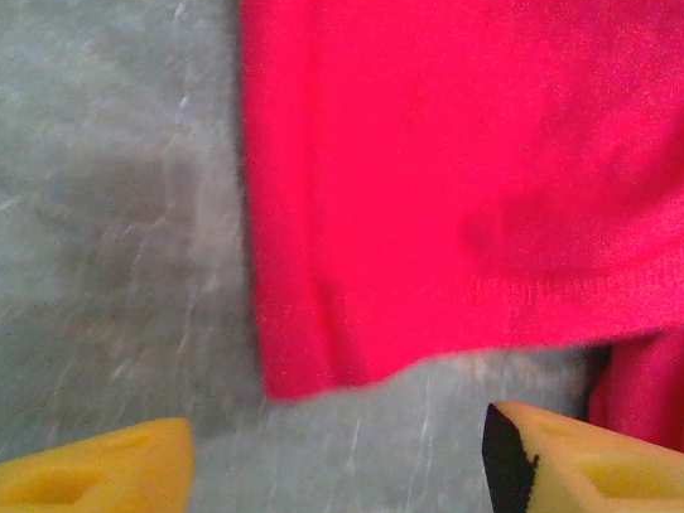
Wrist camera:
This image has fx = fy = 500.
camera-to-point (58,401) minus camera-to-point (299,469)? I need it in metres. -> approximately -0.024 m
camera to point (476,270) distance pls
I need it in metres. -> approximately 0.137 m
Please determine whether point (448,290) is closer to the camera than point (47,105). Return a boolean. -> false
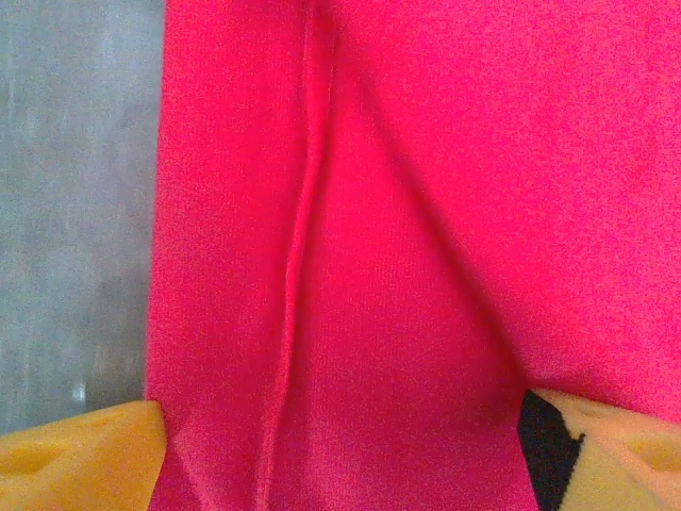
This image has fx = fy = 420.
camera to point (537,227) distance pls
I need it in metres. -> approximately 0.085 m
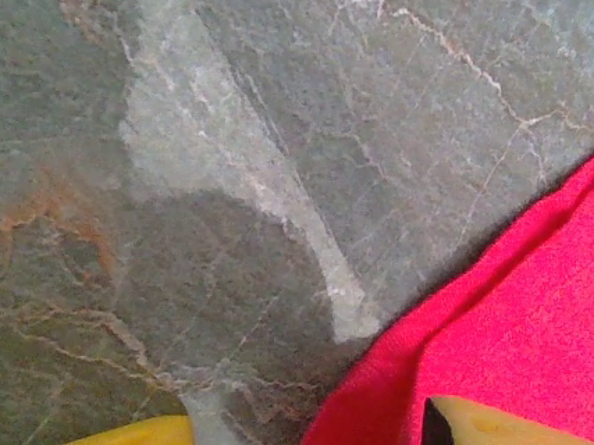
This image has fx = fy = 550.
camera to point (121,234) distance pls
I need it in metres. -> approximately 0.080 m
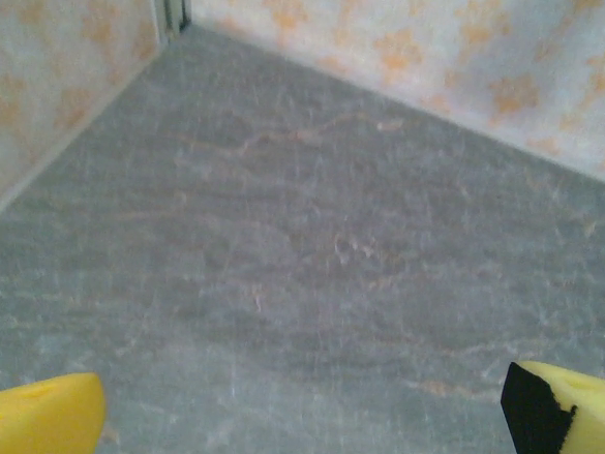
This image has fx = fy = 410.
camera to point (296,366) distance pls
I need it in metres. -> approximately 0.304 m
